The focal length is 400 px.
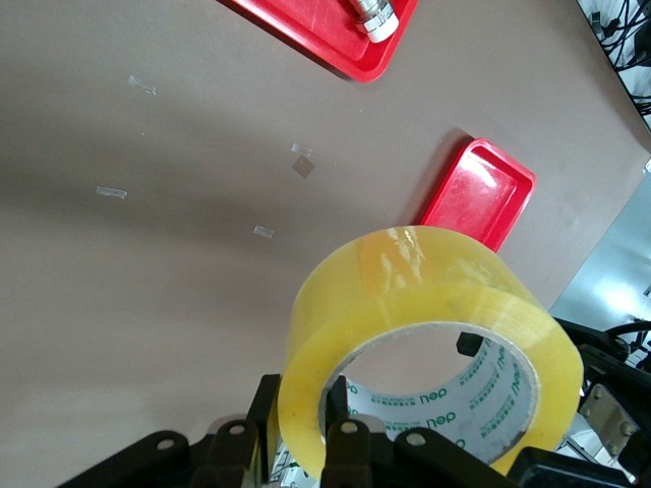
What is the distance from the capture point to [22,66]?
1.223ft

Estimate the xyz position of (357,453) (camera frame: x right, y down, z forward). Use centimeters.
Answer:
(0.8, 5.4, 10.4)

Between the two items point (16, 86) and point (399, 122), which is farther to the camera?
point (399, 122)

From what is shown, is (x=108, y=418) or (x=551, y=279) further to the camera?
(x=551, y=279)

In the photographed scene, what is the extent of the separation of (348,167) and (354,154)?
0.88 inches

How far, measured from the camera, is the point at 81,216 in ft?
1.510

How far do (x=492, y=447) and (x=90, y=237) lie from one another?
19.18 inches

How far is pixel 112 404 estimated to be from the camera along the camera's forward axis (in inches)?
23.98

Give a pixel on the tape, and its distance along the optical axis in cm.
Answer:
(426, 322), 12.7 cm

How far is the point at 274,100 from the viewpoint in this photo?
513mm

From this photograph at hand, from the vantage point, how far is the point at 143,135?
1.492ft

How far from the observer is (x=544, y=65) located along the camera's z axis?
733 mm

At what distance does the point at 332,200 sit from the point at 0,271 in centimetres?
43.7

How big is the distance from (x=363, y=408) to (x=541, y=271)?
1.120m

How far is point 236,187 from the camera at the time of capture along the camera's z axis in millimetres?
544

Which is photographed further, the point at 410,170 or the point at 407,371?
the point at 407,371

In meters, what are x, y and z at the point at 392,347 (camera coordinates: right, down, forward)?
(0.144, 0.225, 0.895)

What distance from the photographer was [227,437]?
0.114m
